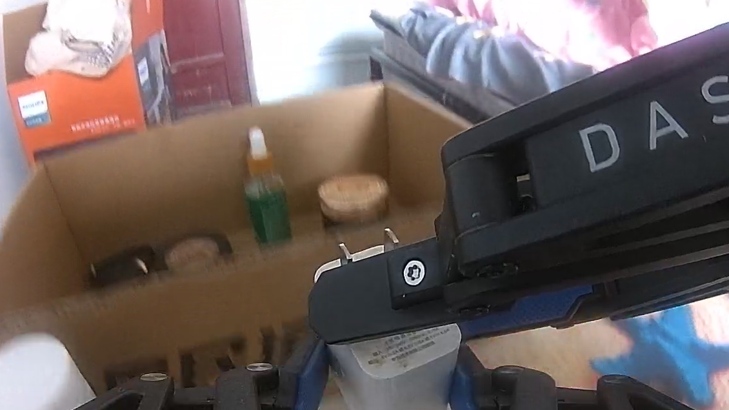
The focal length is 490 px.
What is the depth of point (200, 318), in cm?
20.4
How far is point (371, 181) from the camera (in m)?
0.40
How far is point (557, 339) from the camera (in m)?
0.30
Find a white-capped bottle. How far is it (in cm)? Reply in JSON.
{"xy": [24, 389], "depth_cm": 13.5}
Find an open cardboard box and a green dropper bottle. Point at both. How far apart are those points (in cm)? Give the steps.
Open cardboard box: pixel (63, 221), depth ≈ 33.6 cm
Green dropper bottle: pixel (266, 202), depth ≈ 37.8 cm
Offset in the image plane ≈ 17.2 cm
Depth offset = 37.8 − 33.6 = 4.2 cm
Straight-line distance = √(offset in the image plane² + depth offset²) = √(17.2² + 4.2²) = 17.7 cm
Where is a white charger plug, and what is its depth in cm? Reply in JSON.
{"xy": [395, 386], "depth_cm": 11.3}
